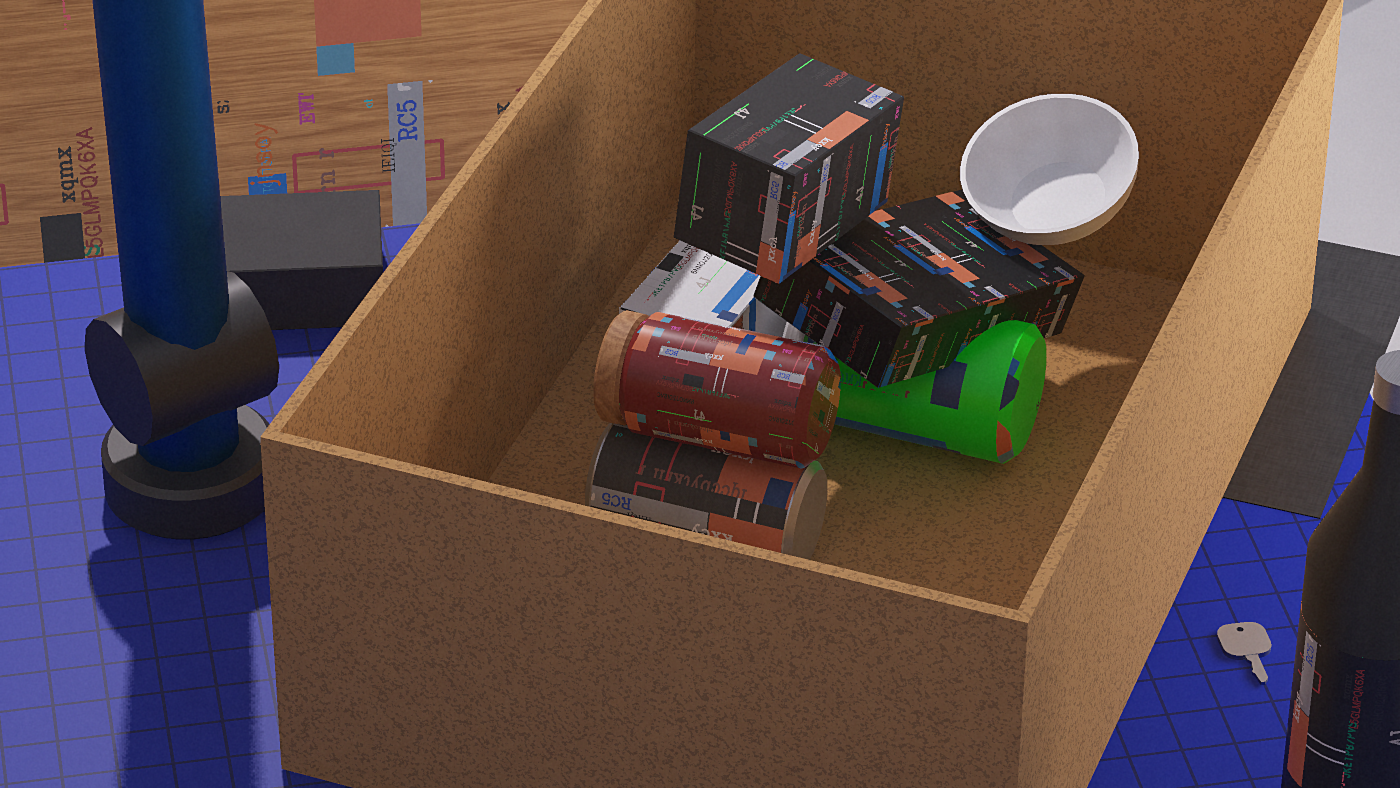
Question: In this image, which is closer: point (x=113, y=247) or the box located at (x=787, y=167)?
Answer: box located at (x=787, y=167)

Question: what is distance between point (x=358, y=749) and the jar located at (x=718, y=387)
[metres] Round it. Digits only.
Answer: 0.3

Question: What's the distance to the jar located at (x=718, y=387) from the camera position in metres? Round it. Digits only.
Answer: 2.5

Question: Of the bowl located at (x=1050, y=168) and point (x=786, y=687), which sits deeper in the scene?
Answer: bowl located at (x=1050, y=168)

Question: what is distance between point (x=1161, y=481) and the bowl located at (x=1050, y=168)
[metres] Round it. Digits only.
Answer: 0.3

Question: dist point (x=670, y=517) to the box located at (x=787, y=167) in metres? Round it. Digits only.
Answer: 0.2

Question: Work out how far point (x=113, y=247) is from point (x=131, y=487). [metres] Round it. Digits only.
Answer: 0.7

